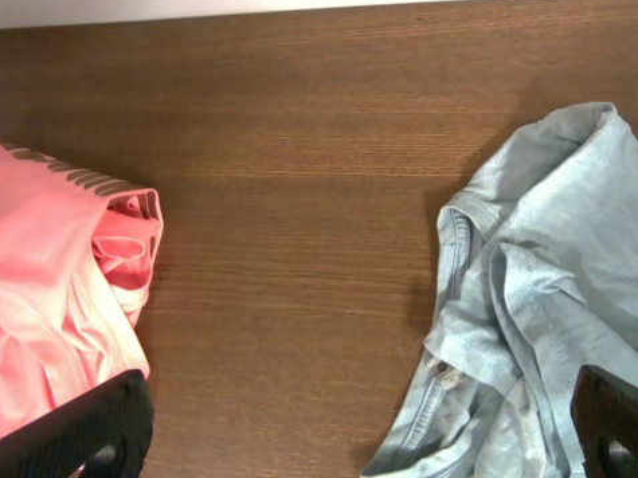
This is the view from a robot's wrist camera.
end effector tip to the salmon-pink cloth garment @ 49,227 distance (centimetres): 28.4
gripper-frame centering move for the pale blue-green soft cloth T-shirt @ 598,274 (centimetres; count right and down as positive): [+15.2, +7.3]
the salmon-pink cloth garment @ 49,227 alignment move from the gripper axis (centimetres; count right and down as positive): [-20.8, +4.8]
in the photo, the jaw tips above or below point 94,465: above
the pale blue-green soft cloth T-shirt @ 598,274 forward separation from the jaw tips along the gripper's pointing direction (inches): 6.8
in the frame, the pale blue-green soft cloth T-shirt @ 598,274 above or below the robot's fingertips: above
